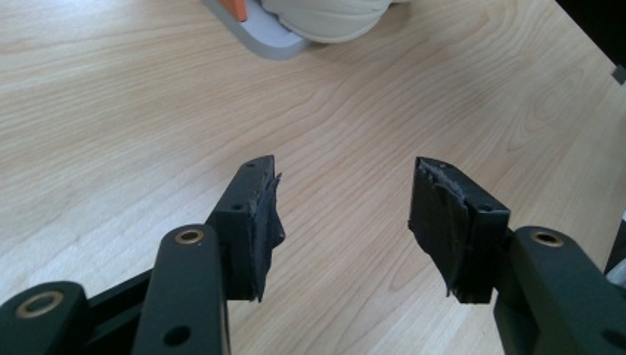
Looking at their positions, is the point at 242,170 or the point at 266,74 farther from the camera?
the point at 266,74

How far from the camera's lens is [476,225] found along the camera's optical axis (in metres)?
0.07

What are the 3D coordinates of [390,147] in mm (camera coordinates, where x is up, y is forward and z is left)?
(22, 234, -56)

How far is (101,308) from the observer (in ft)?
0.21

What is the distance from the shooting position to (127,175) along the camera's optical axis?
0.16m

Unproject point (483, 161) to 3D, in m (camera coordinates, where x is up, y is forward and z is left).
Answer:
(0.013, 0.267, -0.143)

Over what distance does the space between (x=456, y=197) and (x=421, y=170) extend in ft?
0.07

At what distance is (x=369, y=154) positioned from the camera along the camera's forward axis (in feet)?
0.73

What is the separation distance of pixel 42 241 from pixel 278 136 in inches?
4.96

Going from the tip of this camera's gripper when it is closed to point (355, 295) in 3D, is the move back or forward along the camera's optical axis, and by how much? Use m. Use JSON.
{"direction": "forward", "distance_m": 0.067}

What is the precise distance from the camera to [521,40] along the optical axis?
0.39m

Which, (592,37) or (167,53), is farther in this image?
(592,37)

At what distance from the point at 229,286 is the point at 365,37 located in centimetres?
25.2

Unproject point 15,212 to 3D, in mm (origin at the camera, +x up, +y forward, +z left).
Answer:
(-15, 136, 127)

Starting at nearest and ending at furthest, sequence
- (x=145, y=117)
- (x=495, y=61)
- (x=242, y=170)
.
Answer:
(x=242, y=170), (x=145, y=117), (x=495, y=61)

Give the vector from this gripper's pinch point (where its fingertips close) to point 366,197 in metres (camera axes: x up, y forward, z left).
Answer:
(-0.011, 0.096, -0.025)

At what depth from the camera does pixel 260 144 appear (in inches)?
7.64

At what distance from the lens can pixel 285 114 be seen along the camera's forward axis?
8.25 inches

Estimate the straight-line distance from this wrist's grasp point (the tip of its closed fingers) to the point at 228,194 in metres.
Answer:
0.04

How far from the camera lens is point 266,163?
104 mm

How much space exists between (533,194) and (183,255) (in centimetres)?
30.2

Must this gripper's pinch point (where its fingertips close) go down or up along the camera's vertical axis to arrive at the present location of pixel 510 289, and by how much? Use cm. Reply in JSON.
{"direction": "down", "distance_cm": 2.3}

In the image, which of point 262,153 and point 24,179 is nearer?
point 24,179

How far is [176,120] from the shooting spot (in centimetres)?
18.0

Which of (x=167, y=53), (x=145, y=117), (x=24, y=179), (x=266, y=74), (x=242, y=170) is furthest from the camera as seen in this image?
(x=266, y=74)

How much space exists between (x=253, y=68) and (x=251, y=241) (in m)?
0.17

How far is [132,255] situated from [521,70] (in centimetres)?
41.2
